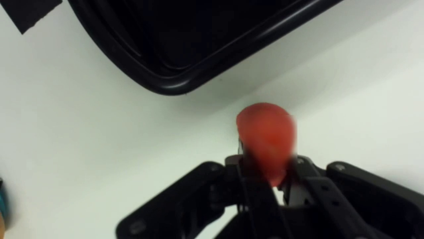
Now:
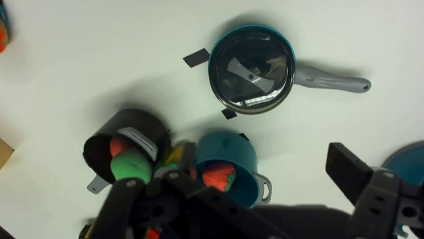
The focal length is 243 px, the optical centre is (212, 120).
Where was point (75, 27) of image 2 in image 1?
[98, 206]
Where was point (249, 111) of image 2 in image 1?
out of view
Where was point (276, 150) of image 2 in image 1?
out of view
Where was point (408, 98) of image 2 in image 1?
out of view
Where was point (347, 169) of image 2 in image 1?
on the gripper
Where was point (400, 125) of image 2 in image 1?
out of view
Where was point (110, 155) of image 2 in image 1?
out of view
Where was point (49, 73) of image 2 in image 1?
out of view
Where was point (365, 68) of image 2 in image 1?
out of view
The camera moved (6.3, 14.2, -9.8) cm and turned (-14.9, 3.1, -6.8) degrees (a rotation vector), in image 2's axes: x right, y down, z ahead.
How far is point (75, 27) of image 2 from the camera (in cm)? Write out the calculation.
In image 1: (98, 206)
Lens distortion: small
With the camera's turn undone = (98, 206) rotated by (14.9, -3.1, 6.8) degrees = (82, 127)
Parallax in y = 127 − 27 = 100 px
Pixels from centre = 127 − 120 = 7 px
Depth = (focal length × move down − pixels from centre × move ahead) ÷ parallax = (243 × 14.2 − 7 × (-9.8)) ÷ 100 = (3450.6 − (-68.6)) ÷ 100 = 3519.2 ÷ 100 = 35.2 cm
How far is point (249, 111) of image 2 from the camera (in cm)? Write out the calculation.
In image 1: out of view, so can't triangulate
Depth by eye ≈ 33.9 cm
